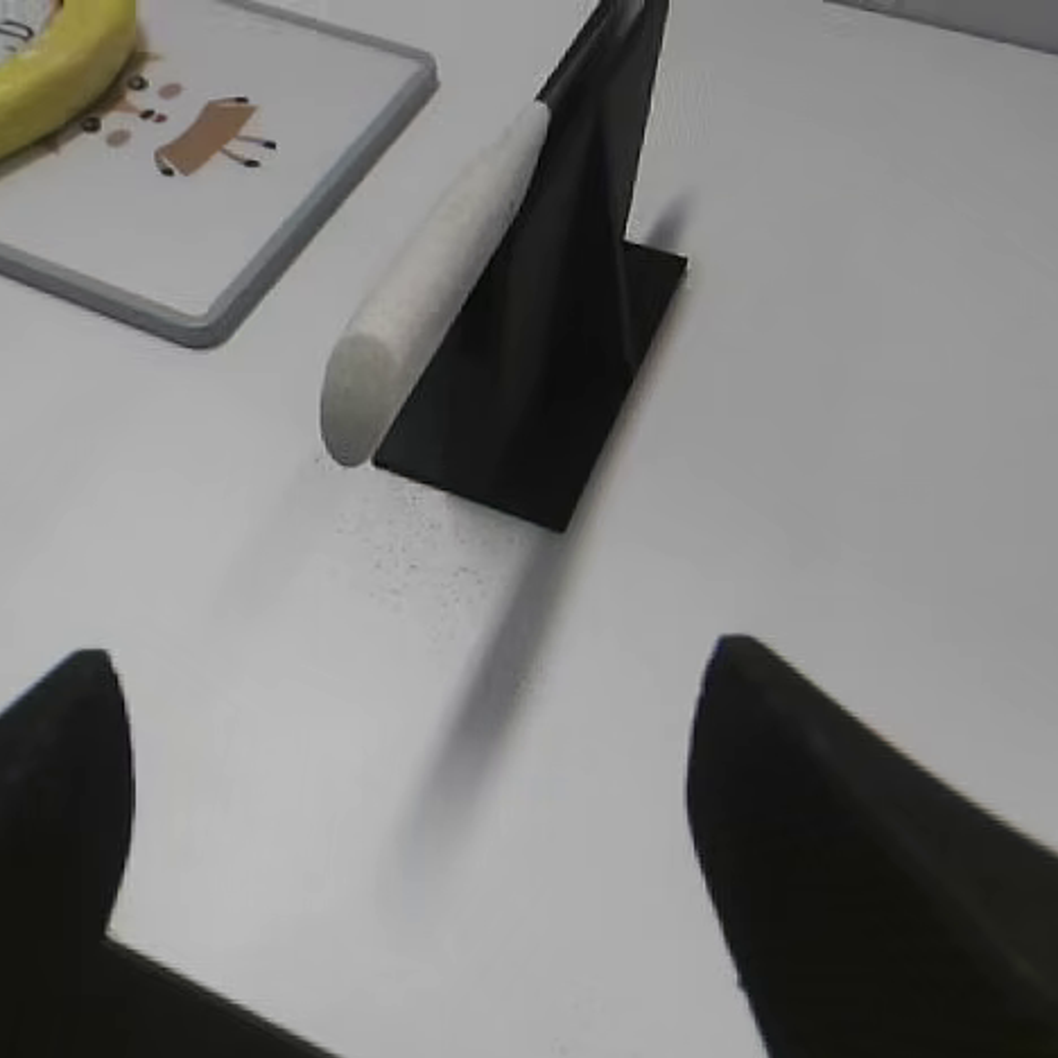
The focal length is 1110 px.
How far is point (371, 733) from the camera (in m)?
0.35
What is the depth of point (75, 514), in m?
0.40
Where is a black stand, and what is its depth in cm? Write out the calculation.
Location: (507, 419)
Opposite edges: (468, 498), (650, 104)
Span in the image = √((650 - 468)² + (498 - 104)²) = 434 px
Physical span ≈ 16.2 cm
Distance from the camera = focal length × physical span / span in the image = 1110 × 16.2 / 434 = 41.4 cm
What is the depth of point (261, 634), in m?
0.37
